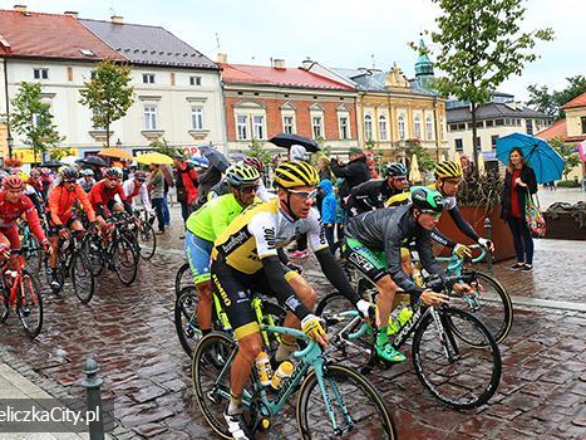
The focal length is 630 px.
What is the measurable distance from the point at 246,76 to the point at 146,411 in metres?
51.4

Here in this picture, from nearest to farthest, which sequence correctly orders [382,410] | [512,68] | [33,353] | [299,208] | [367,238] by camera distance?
[382,410], [299,208], [367,238], [33,353], [512,68]

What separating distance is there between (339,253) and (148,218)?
6.37 metres

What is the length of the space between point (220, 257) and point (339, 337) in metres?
1.39

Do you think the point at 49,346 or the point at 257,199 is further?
the point at 49,346

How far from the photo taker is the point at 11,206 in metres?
8.82

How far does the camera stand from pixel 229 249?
15.7ft

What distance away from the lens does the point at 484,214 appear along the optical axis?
11278 mm

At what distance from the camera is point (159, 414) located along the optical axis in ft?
18.0

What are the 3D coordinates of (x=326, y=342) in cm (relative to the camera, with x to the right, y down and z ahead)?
(21, 76, 391)

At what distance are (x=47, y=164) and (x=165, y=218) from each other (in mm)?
12015

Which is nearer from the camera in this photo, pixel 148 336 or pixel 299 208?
pixel 299 208

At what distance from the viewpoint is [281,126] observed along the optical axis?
5577 centimetres

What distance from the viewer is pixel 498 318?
6.88m

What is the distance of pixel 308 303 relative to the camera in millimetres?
4999

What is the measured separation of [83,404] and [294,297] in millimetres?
2750

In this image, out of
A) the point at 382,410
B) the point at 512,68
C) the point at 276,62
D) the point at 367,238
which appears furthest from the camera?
the point at 276,62

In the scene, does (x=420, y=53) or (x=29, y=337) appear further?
(x=420, y=53)

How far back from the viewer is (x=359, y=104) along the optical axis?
61.4 metres

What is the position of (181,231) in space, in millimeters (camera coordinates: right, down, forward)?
(-3400, 363, 19333)

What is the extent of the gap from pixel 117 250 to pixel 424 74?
229ft

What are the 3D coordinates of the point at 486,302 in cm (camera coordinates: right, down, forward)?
(208, 89, 675)

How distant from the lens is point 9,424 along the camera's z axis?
17.7ft
